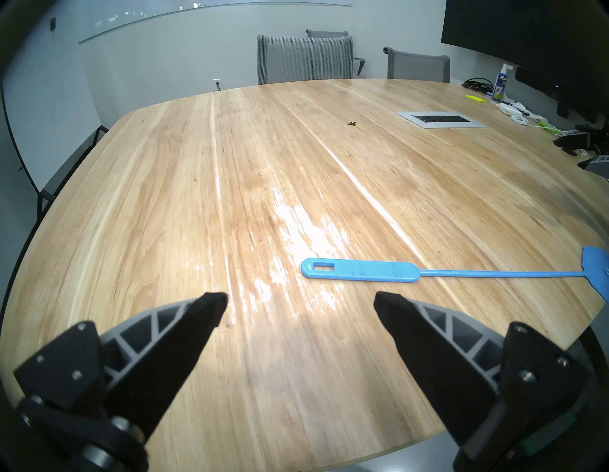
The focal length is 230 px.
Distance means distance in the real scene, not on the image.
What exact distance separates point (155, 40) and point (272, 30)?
1106 millimetres

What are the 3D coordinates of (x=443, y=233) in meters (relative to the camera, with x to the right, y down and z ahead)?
(0.167, -0.002, 0.264)

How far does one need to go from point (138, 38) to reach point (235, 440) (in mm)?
2848

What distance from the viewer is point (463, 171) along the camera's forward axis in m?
0.371

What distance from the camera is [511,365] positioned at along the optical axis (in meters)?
0.047

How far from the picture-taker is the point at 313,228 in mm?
268

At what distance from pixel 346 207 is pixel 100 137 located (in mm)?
2859

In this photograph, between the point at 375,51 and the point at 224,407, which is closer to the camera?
the point at 224,407

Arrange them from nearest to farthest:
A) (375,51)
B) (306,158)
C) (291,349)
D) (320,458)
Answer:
(320,458)
(291,349)
(306,158)
(375,51)

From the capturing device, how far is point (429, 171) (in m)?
0.368

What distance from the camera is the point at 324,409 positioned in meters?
0.144

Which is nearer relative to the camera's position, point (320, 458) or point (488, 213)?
point (320, 458)

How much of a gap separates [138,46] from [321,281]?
2.770 metres

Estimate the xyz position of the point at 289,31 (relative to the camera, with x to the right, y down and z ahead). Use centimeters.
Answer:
(-13.2, -198.5, 200.1)

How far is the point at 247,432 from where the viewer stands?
132 millimetres

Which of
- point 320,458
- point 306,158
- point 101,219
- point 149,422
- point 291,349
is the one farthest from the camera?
point 306,158

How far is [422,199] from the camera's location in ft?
1.018

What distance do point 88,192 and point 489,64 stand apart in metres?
1.919

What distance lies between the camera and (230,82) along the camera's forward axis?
7.200 ft

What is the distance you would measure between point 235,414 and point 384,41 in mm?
3002

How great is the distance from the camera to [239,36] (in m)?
1.920

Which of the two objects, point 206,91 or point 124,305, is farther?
point 206,91

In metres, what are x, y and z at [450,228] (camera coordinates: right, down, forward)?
(0.180, -0.007, 0.270)
